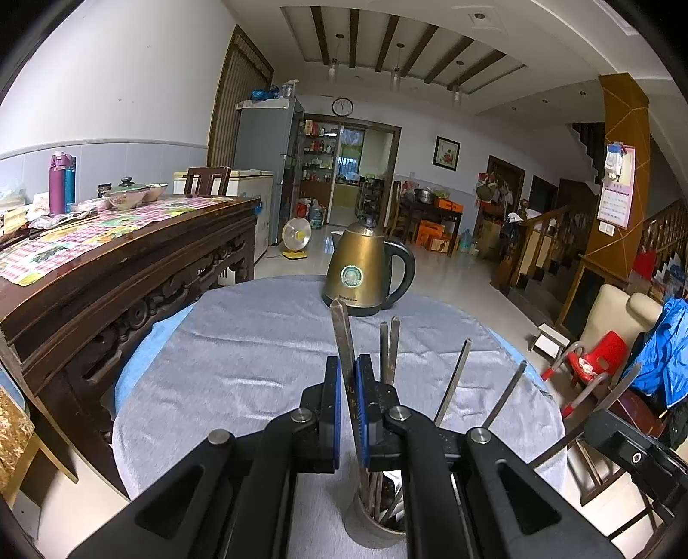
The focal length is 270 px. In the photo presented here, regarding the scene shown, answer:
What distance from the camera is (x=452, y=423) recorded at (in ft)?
1.20

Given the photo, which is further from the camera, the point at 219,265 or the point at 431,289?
the point at 431,289

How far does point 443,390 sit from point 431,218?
14.075ft

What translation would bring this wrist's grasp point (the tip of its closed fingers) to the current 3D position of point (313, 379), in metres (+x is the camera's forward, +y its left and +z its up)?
(0.295, 0.050, -0.106)

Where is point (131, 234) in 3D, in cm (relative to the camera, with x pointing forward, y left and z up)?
(36.2, 39.0, 11.1)

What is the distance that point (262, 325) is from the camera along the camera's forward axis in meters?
0.54

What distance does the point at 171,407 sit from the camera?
301 mm

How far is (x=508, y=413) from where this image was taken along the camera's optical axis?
38.7cm

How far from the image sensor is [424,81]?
2.88 meters

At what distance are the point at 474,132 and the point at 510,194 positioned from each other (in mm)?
1448

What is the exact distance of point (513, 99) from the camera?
2420mm

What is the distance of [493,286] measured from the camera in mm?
3071

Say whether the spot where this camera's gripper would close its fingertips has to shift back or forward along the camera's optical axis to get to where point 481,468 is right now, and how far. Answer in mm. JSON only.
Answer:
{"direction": "back", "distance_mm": 80}

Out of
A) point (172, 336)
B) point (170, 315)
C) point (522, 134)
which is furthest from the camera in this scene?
point (522, 134)

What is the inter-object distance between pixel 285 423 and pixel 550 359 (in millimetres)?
2304

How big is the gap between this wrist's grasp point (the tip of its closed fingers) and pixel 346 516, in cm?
23.1

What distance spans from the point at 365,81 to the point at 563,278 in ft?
13.74

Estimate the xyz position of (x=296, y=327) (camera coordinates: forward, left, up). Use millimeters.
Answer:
(556, 100, -70)

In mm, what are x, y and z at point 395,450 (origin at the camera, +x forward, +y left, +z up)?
(68, -16, -46)

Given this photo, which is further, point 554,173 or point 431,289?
point 554,173

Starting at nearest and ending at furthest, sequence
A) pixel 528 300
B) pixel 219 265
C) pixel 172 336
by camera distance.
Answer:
pixel 172 336 < pixel 219 265 < pixel 528 300

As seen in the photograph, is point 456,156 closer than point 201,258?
No

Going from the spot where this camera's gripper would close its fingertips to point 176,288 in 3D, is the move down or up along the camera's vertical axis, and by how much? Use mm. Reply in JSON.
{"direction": "up", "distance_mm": 51}

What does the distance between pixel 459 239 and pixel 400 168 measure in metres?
1.70

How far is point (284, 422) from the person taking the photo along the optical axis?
77mm

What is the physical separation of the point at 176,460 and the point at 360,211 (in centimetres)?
516.2

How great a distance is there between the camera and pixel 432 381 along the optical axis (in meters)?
0.46
